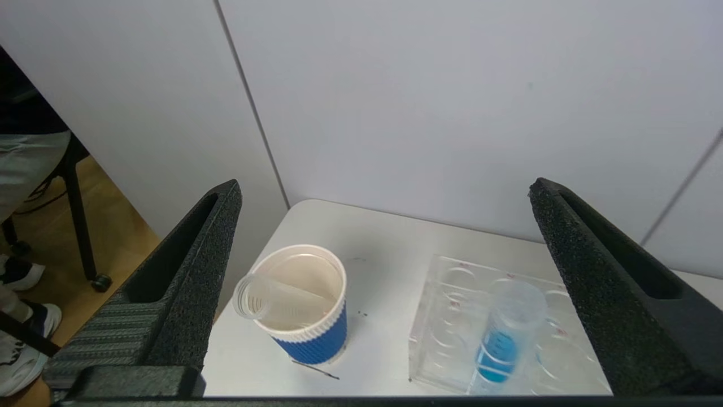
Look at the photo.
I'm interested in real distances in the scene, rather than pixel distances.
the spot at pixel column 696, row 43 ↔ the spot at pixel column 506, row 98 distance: 0.117 metres.
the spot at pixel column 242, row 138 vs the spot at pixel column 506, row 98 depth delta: 0.165 metres.
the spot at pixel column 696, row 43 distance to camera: 0.233 metres.
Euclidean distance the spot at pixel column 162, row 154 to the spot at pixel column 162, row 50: 0.217 metres.
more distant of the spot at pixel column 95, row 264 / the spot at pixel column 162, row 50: The spot at pixel column 95, row 264.
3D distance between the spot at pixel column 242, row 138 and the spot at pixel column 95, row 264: 1.496 metres.
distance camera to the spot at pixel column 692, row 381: 0.061 metres.
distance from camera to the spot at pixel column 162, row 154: 0.574 metres.
